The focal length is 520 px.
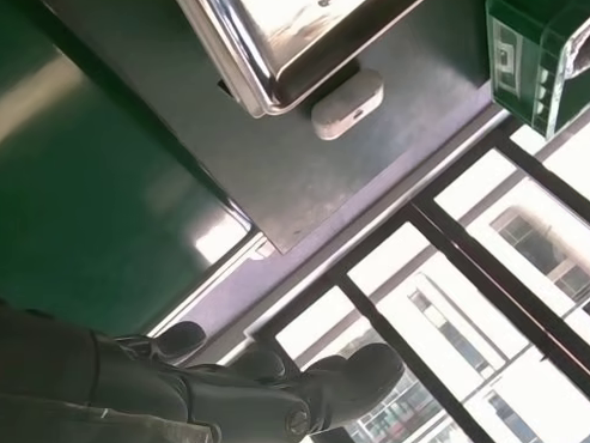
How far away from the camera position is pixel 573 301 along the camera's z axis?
2259 millimetres

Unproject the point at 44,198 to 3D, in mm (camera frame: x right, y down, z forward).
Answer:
(-221, -21, 440)

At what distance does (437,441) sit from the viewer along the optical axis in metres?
2.190

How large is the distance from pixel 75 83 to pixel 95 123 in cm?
4.5

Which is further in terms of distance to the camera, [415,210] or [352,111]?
[415,210]

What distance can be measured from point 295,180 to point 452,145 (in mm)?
1987

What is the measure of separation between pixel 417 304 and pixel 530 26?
1.957 metres

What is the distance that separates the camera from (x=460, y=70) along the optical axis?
2.185ft

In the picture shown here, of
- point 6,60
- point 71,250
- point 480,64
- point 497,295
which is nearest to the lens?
point 6,60

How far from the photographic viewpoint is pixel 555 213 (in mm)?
2386

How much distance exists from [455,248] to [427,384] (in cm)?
62.0

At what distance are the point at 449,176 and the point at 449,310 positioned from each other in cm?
63.0

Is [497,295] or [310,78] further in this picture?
[497,295]

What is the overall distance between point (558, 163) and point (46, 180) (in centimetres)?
247.5

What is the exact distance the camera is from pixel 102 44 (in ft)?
1.074

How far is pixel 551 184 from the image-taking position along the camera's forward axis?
7.875 ft

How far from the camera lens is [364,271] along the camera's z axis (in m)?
2.470

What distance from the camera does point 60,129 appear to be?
403mm

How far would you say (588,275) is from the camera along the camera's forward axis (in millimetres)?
2280

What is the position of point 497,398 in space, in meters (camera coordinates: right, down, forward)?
(0.851, 0.748, 2.210)

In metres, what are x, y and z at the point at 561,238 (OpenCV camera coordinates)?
(1.177, 0.078, 2.349)

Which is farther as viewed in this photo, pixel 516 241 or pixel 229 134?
pixel 516 241

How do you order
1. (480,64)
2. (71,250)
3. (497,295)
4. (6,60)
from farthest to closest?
1. (497,295)
2. (480,64)
3. (71,250)
4. (6,60)
